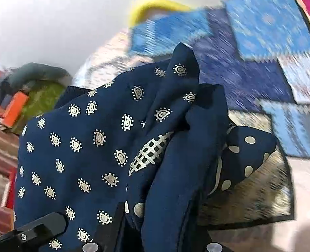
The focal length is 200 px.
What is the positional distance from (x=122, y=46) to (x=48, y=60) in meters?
1.259

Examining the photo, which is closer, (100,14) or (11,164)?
(100,14)

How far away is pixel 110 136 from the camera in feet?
0.482

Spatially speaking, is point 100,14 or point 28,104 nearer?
point 100,14

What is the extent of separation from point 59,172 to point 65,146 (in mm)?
21

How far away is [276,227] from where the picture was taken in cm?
13.6

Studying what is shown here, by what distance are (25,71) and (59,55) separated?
306 mm

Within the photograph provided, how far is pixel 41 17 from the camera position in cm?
117.2

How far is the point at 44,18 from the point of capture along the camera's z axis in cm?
118.5

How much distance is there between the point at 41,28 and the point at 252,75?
1506 millimetres

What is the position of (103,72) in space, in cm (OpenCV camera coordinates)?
(-14.7, -15.9, 56.8)

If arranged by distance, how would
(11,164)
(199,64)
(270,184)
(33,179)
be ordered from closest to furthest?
(33,179) < (270,184) < (199,64) < (11,164)

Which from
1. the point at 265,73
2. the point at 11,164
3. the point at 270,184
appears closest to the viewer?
the point at 270,184

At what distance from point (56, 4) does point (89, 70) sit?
964 mm

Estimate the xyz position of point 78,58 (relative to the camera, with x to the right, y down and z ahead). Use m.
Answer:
(-0.601, -0.560, 1.500)

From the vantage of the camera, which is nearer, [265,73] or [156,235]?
[156,235]

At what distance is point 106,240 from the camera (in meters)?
0.074

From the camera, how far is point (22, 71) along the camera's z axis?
1.315 meters

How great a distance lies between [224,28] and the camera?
0.427m

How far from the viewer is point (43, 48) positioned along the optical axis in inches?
54.87

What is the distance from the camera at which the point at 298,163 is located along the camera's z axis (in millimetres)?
166

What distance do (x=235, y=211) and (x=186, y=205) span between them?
0.376ft

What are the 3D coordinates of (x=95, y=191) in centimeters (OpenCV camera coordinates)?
(-4.3, 4.6, 13.9)
